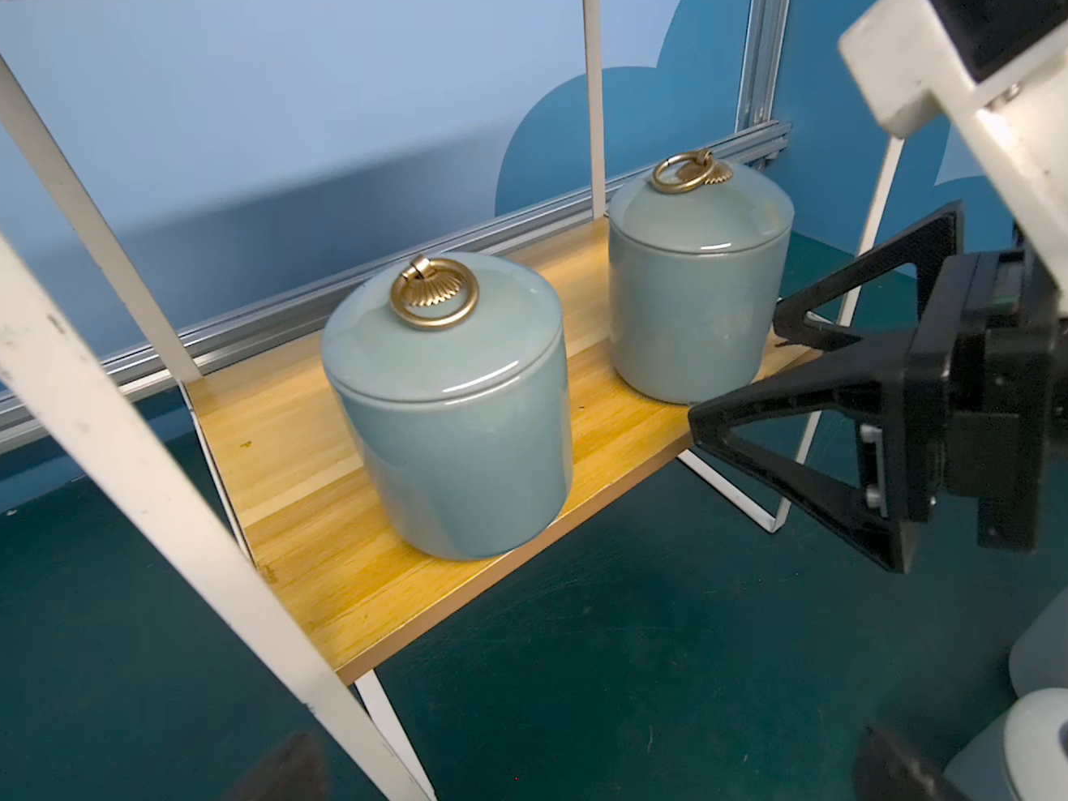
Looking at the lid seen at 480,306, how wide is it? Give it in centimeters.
4.1
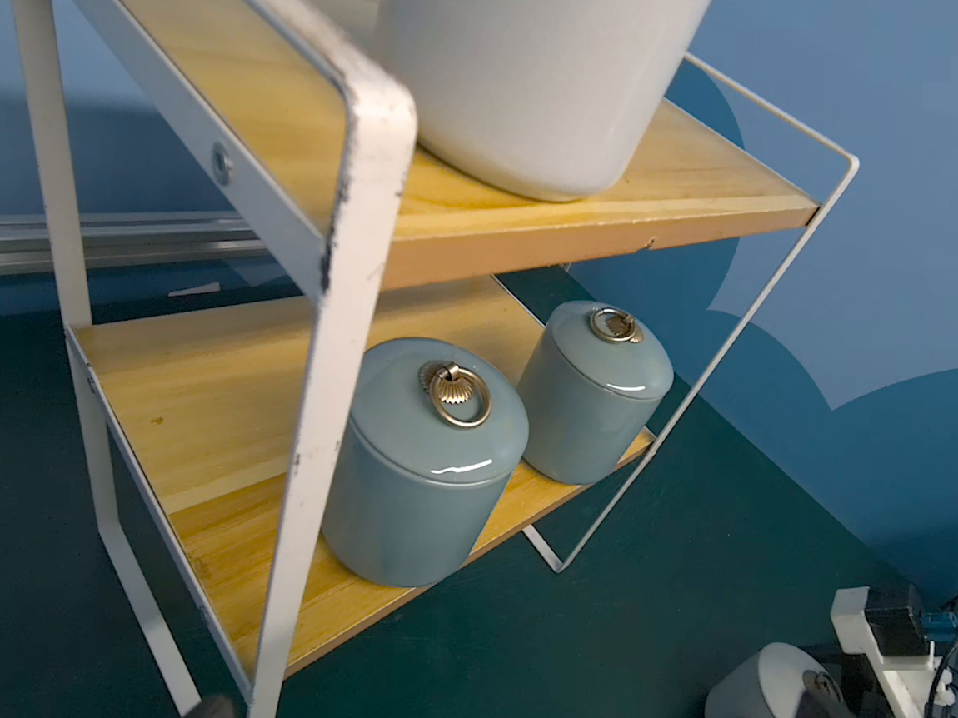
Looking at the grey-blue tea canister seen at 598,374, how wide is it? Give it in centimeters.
6.8
